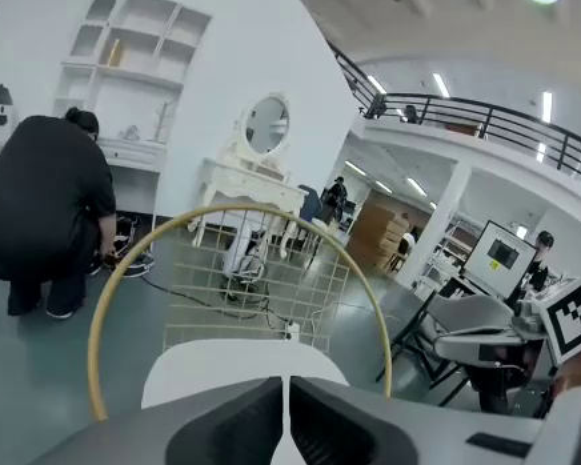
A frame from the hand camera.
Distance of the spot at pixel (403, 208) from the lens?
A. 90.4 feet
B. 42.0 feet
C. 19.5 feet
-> C.
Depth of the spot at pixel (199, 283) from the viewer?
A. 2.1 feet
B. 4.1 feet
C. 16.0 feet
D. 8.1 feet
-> B.
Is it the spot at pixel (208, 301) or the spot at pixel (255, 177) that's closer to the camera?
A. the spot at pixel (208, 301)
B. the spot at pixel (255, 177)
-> A.
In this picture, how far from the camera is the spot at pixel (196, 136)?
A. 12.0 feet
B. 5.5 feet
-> B.
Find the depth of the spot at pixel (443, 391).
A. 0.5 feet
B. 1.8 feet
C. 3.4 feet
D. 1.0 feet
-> C.
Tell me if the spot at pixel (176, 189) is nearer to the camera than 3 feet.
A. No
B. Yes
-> A.
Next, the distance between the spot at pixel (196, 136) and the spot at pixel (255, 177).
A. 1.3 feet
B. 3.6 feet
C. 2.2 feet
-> C.
